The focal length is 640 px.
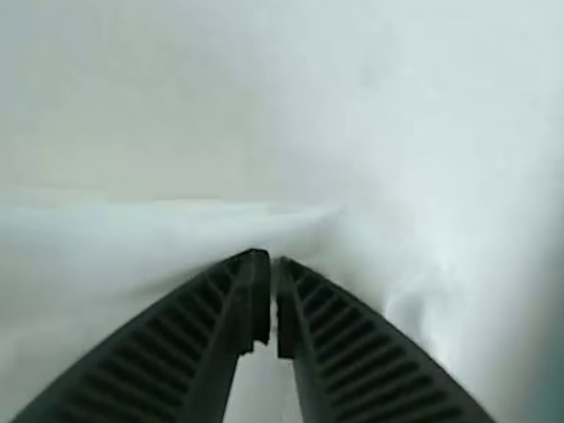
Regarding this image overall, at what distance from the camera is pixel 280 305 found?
0.119 meters

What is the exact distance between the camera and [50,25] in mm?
116

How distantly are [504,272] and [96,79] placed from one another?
0.085m

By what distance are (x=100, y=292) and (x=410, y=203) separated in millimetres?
64

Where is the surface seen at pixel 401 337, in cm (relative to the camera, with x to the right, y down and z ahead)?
(1.9, 2.0, 10.4)

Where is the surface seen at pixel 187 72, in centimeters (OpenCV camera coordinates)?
(-1.7, -2.5, 11.7)

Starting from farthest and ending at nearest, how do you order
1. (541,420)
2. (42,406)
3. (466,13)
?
(541,420) > (466,13) > (42,406)

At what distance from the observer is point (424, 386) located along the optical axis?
3.70 inches

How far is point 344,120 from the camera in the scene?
117 millimetres

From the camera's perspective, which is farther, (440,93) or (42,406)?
(440,93)

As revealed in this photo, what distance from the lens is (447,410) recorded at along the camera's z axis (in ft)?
0.294

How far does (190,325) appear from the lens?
0.351ft

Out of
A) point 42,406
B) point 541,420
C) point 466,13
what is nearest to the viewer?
point 42,406

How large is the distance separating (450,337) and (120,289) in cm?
6.6

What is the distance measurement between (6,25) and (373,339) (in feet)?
0.278

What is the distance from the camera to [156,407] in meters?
0.091

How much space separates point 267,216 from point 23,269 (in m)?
0.050

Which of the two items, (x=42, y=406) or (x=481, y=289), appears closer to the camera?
(x=42, y=406)

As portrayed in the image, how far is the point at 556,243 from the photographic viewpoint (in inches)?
4.78

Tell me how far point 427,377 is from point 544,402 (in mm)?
50

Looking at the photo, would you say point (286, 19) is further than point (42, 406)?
Yes

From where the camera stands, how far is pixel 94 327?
5.24 inches

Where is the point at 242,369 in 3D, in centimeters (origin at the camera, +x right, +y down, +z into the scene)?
(-0.8, 3.2, 13.2)
